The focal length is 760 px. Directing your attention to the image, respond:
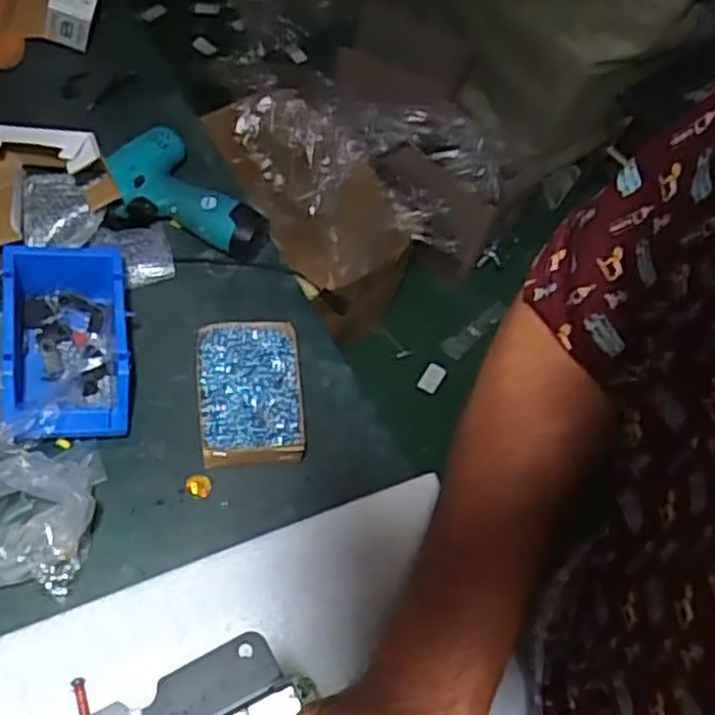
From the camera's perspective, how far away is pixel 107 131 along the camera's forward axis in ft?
2.957

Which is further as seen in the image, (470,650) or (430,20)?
(430,20)

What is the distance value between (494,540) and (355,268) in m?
1.235

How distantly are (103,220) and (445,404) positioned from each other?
96.1 cm

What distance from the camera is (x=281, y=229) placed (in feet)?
4.906

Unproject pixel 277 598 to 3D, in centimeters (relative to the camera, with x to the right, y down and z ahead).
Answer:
(-7.3, 21.6, 66.7)

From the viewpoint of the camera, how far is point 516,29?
5.171 feet

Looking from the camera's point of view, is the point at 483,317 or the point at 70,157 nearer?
the point at 70,157

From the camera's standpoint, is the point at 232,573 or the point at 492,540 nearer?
the point at 492,540

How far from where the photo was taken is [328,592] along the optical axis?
67.9 cm

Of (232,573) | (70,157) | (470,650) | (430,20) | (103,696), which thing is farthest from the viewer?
(430,20)

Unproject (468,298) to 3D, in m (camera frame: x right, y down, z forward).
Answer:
(0.234, -0.127, 1.733)

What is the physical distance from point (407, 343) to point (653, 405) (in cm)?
133.3

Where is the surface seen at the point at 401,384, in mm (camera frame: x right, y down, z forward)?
(84, 58, 1617)

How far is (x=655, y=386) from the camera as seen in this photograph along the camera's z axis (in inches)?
12.80

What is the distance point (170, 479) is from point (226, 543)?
0.086 metres

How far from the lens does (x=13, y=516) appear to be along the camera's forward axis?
2.151 feet

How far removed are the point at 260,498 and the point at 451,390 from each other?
953mm

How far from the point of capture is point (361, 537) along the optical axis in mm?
705

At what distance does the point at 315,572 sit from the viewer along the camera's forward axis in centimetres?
68.5

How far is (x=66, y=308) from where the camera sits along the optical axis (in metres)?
0.761

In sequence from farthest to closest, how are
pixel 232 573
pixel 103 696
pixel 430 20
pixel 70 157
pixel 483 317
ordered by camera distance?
1. pixel 483 317
2. pixel 430 20
3. pixel 70 157
4. pixel 232 573
5. pixel 103 696

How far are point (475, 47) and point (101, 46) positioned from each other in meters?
0.885
